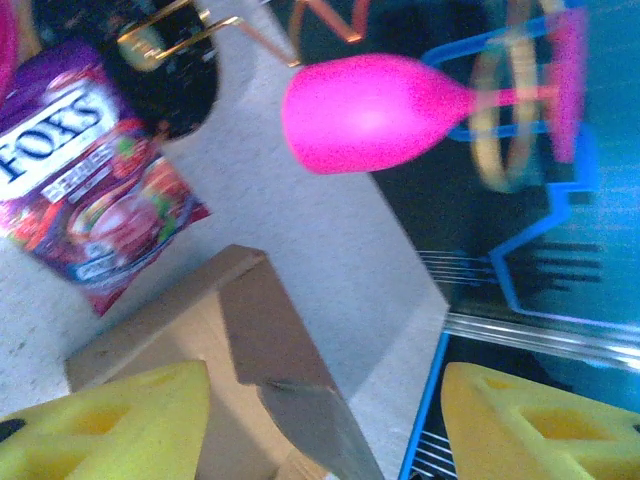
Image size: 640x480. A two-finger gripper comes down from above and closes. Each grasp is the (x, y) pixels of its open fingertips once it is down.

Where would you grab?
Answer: [[184, 25], [276, 63]]

